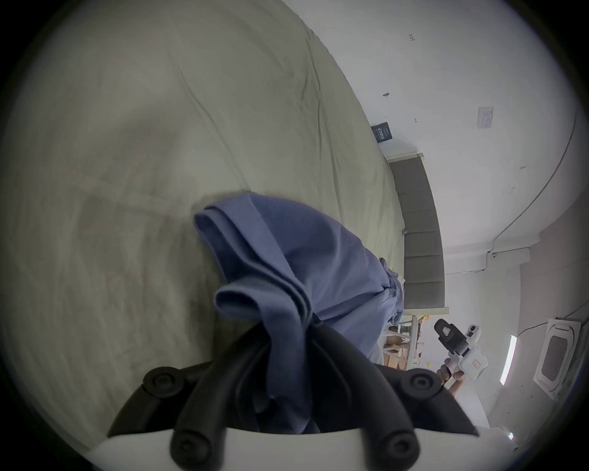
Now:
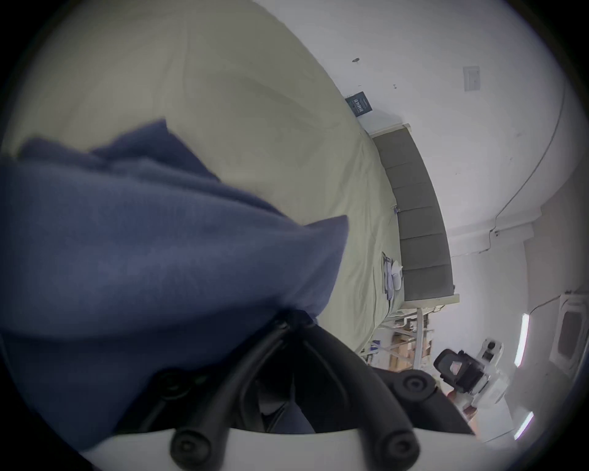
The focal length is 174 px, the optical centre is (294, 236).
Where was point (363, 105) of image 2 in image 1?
[385, 133]
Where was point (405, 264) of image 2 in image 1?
[406, 278]
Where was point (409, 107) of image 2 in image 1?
[425, 139]
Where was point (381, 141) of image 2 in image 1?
[396, 167]
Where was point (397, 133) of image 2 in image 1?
[411, 161]
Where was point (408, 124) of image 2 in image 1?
[422, 153]
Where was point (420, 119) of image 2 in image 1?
[433, 149]
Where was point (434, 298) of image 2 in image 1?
[427, 309]
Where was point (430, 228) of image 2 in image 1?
[430, 250]
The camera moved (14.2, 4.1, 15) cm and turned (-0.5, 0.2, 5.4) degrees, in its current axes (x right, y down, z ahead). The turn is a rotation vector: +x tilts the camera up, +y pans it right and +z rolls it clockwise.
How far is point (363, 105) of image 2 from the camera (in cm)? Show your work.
Same point in image 1: (385, 133)
Lens distortion: too large to triangulate
Depth ~ 89.3 cm
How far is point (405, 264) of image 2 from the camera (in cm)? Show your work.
Same point in image 1: (406, 278)
Lens distortion: too large to triangulate
Depth ~ 80.0 cm
